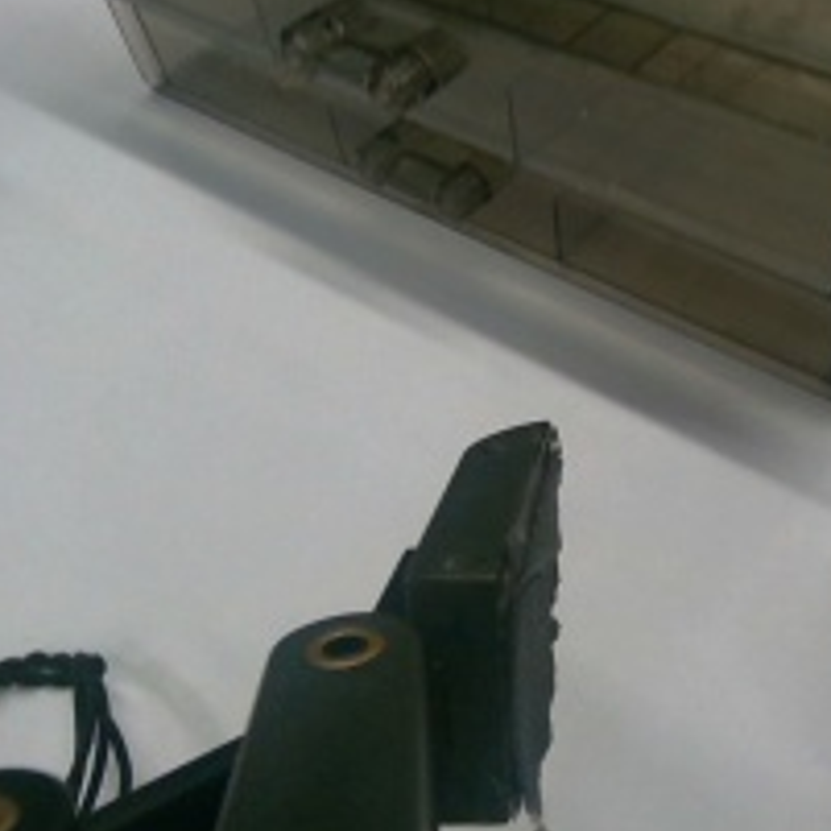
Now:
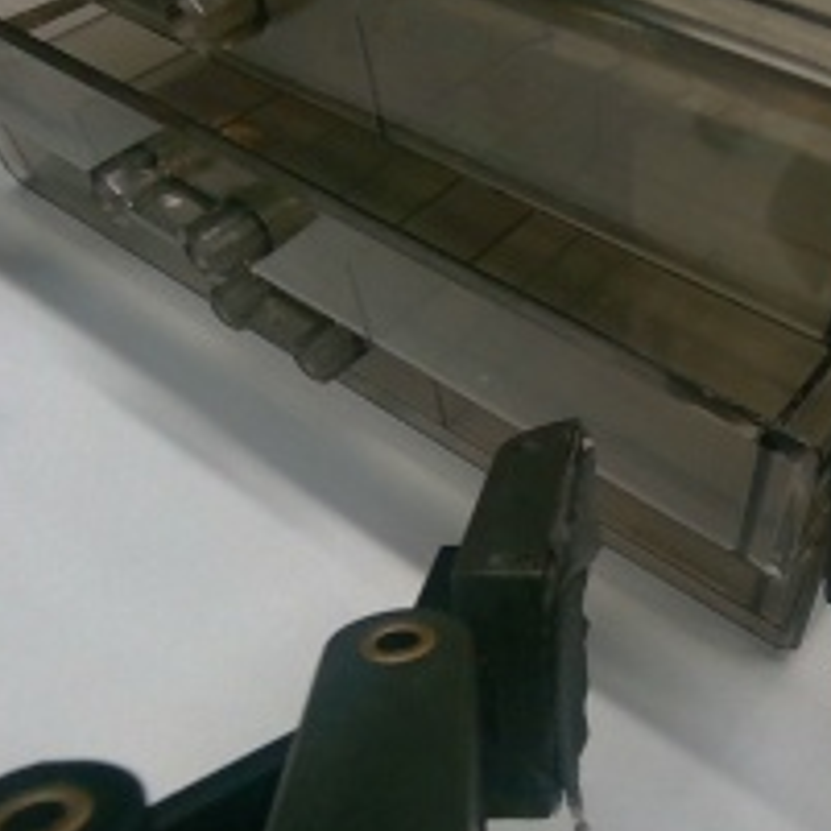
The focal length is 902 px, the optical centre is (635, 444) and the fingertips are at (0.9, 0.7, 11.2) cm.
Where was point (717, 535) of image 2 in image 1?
[818, 275]
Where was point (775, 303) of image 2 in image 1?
out of view
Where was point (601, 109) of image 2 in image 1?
out of view
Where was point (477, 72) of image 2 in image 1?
out of view
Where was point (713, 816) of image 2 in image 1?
[803, 551]
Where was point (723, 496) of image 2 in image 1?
[828, 229]
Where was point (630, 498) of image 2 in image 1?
[739, 263]
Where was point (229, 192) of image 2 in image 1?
[399, 42]
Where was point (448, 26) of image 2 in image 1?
out of view
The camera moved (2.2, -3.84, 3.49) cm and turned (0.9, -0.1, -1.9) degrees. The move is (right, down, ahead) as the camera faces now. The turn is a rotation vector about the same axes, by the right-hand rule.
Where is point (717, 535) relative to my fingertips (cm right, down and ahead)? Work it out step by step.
Match in image 1: (818, 275)
Lens distortion: small
Without the rotation = (818, 275) rotated by (-0.9, 0.1, 1.9) degrees = (824, 296)
Disparity in y = 296 - 535 = -239 px
Pixels from centre = 296 - 444 = -148 px
Depth = (focal length * move down - pixels from centre * move ahead) / disparity = (902 * (-3.84) - (-148) * 3.49) / (-239) = (-3463.68 - (-516.52)) / (-239) = -2947.16 / (-239) = 12.3 cm
Right of the camera = (x - centre x) * depth / focal length = (717 - 635) * 12.3 / 902 = 1.1 cm
Down from the camera = (y - centre y) * depth / focal length = (535 - 444) * 12.3 / 902 = 1.2 cm
From the fingertips = (right, down, depth) - fingertips = (1.1, 1.2, 12.3) - (0.9, 0.7, 11.2) = (0.2, 0.5, 1.1) cm
Would the fingertips close on that exact spot? maybe
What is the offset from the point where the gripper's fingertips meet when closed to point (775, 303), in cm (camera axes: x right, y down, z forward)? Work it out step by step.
Match in image 1: out of view, so can't triangulate
Estimated depth: about 10.7 cm
Right of the camera = (x - centre x) * depth / focal length = (775 - 635) * 10.7 / 902 = 1.7 cm
Down from the camera = (y - centre y) * depth / focal length = (303 - 444) * 10.7 / 902 = -1.7 cm
From the fingertips = (right, down, depth) - fingertips = (1.7, -1.7, 10.7) - (0.9, 0.7, 11.2) = (0.8, -2.4, -0.5) cm
Would the fingertips close on that exact spot? no
